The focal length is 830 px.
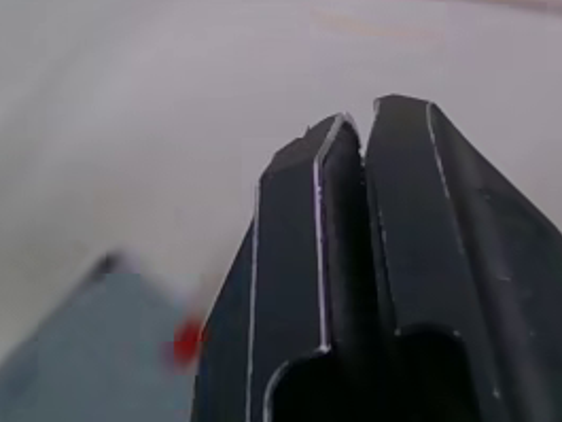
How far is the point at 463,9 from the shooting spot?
10.83 inches

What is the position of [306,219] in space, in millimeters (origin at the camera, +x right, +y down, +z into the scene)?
(2, 1, 75)

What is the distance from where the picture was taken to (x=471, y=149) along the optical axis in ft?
0.263

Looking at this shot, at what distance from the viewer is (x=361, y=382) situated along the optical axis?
2.60 inches

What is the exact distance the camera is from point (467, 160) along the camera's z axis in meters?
0.077

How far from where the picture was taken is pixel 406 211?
2.82 inches

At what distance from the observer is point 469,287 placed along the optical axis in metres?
0.063

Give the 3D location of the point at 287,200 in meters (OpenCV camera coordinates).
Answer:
(0.001, -0.001, 0.078)

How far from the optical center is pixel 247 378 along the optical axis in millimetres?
66

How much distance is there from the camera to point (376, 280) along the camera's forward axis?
2.78 inches

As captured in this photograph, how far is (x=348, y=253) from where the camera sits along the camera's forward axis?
73 millimetres

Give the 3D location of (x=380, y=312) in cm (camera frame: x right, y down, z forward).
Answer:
(0.8, 0.8, 6.9)
